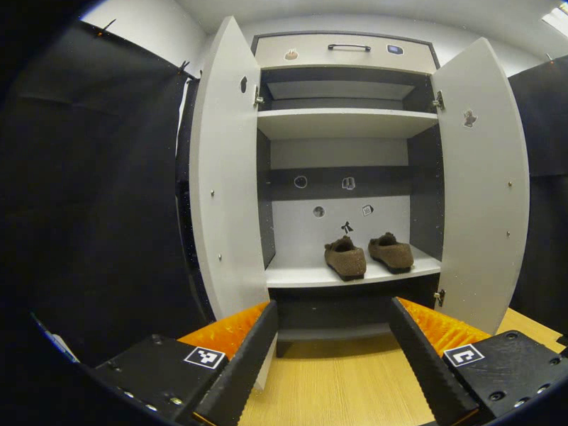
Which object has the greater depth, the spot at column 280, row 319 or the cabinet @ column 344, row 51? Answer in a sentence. That's the spot at column 280, row 319.
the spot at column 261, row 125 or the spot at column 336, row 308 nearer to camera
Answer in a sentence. The spot at column 261, row 125 is closer to the camera.
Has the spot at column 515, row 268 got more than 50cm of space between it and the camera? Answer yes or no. No
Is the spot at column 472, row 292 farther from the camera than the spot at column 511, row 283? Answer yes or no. Yes
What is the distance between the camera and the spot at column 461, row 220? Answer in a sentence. The spot at column 461, row 220 sits about 40.9cm away.
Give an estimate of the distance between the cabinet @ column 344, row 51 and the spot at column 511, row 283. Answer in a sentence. The distance is about 72.9cm.
